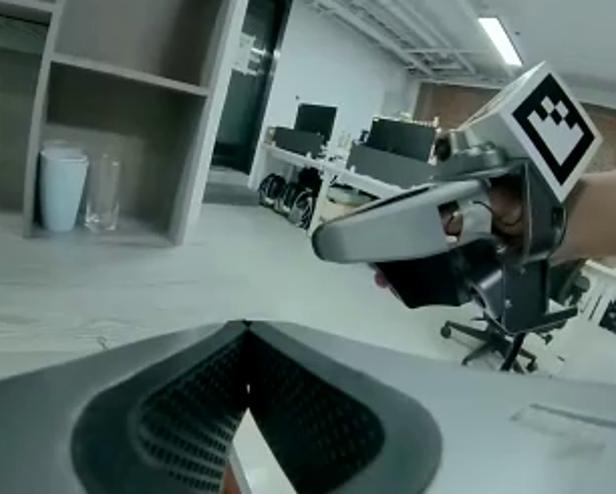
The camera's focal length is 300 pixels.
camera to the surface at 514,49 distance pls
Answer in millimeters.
2762 mm

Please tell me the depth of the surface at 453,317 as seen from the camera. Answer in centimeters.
235.2 cm

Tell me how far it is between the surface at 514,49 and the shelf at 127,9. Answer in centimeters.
401.2 cm

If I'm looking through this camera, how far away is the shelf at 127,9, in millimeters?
366 mm

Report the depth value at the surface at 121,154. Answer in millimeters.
491 mm

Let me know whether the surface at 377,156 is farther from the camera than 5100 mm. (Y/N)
N

